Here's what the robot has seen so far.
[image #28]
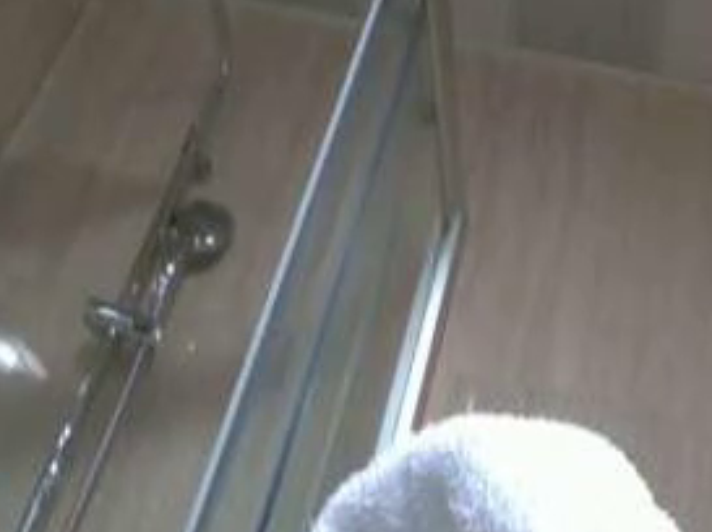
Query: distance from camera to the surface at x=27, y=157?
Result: 1.7 metres.
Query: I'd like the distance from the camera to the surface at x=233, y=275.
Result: 1.6 metres.
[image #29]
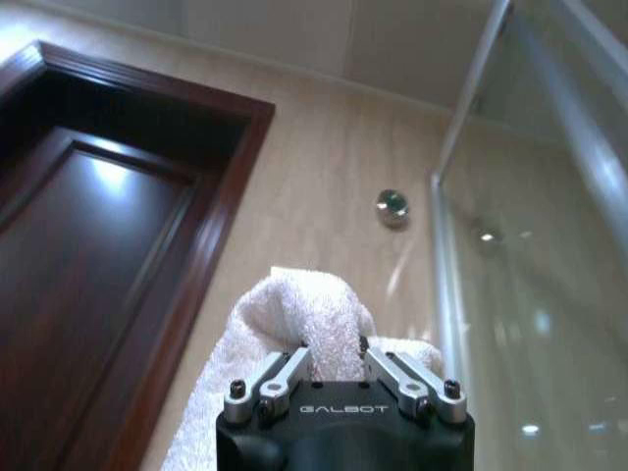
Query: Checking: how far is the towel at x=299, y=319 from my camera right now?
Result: 0.2 metres.
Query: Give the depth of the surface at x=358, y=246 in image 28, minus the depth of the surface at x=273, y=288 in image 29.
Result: 0.9 metres.
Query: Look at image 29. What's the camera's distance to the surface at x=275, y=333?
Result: 0.2 metres.
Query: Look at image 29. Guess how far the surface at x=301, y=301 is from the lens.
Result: 0.2 metres.
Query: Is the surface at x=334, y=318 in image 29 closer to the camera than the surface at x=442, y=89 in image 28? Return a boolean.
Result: True
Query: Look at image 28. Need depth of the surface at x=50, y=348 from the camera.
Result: 1.5 metres.
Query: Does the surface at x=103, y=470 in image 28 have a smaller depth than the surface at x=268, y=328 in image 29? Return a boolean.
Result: False
